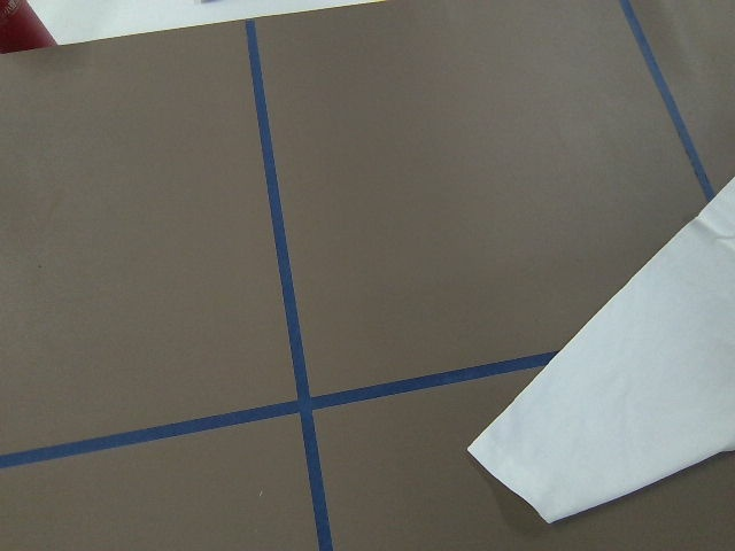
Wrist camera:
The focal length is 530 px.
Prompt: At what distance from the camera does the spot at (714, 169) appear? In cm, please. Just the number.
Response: 50.8

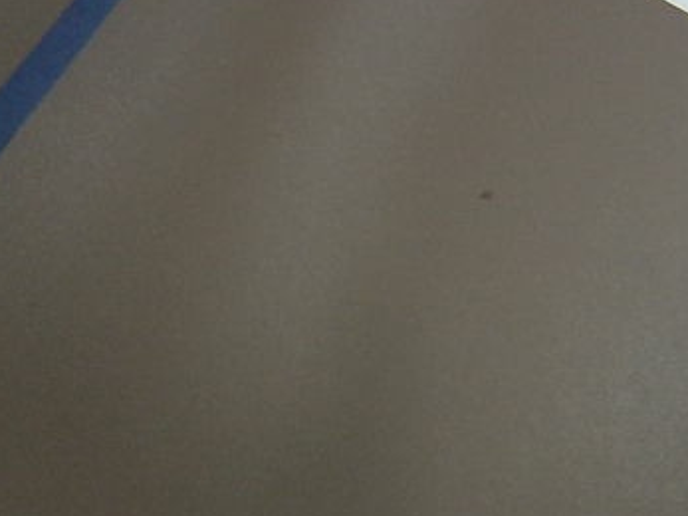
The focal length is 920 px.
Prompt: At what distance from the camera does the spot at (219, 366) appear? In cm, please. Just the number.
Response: 22.4

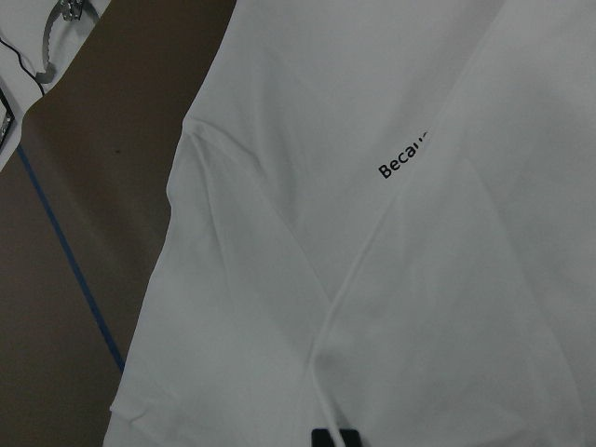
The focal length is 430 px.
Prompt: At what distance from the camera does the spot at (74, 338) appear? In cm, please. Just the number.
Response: 43.8

